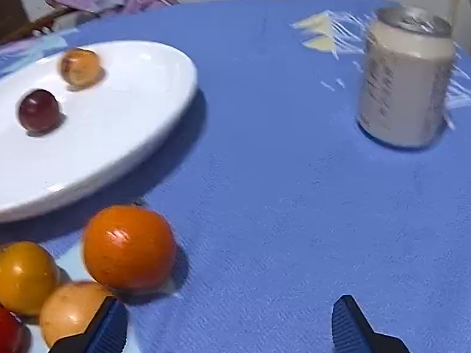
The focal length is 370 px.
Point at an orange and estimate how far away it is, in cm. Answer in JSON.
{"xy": [128, 248], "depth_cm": 15.6}
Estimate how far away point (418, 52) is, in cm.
19.2
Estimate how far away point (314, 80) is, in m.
0.323
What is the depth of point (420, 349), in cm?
14.4
